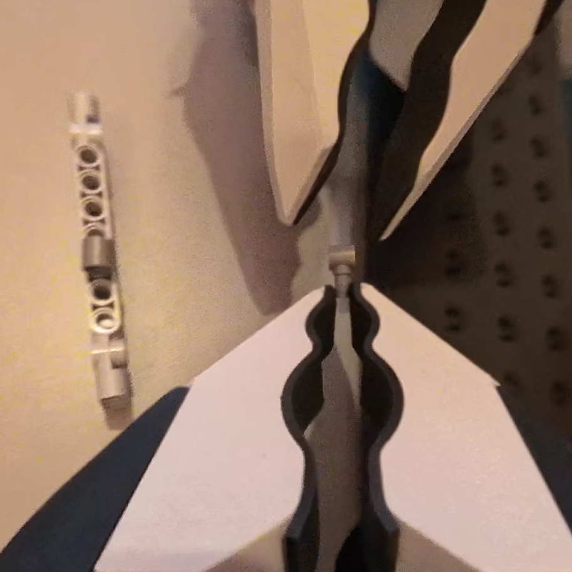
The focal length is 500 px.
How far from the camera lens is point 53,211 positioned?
0.170 m

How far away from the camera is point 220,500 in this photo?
72 millimetres

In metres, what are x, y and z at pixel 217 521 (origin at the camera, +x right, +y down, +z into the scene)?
(-0.009, 0.033, 0.068)

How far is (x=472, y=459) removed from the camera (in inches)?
2.90

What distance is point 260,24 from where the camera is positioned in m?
0.121

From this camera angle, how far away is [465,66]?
0.126 metres

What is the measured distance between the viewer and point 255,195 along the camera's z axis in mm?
192

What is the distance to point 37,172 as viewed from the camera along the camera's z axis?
17.3 cm

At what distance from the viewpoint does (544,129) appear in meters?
0.219

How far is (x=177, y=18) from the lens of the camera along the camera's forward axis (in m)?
0.209
